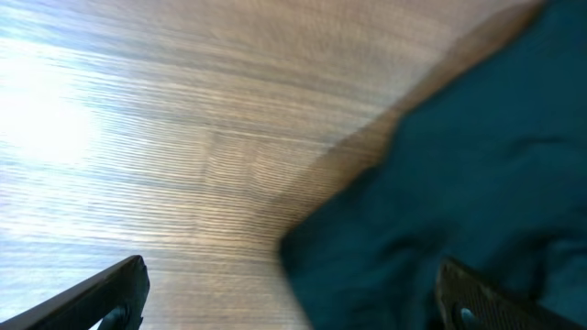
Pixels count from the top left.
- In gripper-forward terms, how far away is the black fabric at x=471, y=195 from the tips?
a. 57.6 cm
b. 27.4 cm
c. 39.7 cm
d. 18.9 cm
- d
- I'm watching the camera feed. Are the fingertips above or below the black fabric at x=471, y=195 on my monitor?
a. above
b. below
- b
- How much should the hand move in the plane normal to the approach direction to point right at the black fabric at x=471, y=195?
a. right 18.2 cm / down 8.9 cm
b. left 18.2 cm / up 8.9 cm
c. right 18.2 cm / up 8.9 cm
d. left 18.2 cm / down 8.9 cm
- a
